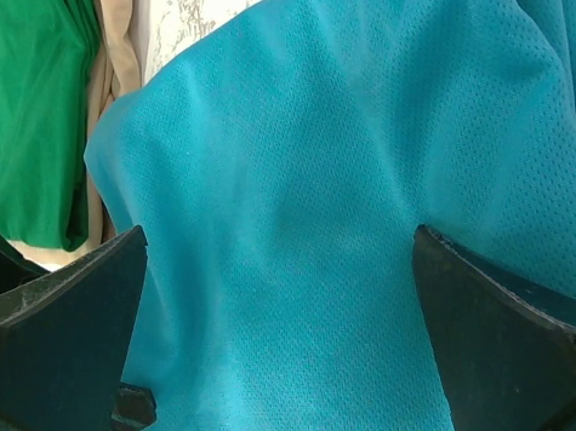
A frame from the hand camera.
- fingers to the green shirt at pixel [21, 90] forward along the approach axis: 18.1cm
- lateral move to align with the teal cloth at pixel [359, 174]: Right by 2.6cm
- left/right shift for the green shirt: Left by 18.3cm
